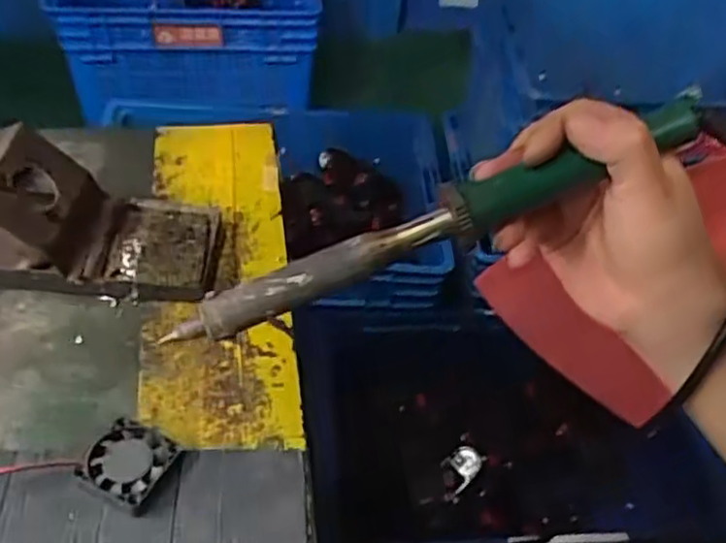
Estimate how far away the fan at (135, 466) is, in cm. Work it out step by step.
Edge pixels: (155, 428), (102, 496)
Actual size across the view ≈ 4.4 cm
Size in the image = sqrt((155 - 102)^2 + (496 - 428)^2) = 86 px
Focal length ≈ 710 px
Distance = focal length * actual size / size in the image = 710 * 4.4 / 86 = 36.3 cm
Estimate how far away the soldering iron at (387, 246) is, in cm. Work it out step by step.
Edge pixels: (160, 338), (699, 119)
Actual size across the view ≈ 26.5 cm
Size in the image = sqrt((699 - 160)^2 + (338 - 119)^2) = 582 px
Distance = focal length * actual size / size in the image = 710 * 26.5 / 582 = 32.3 cm
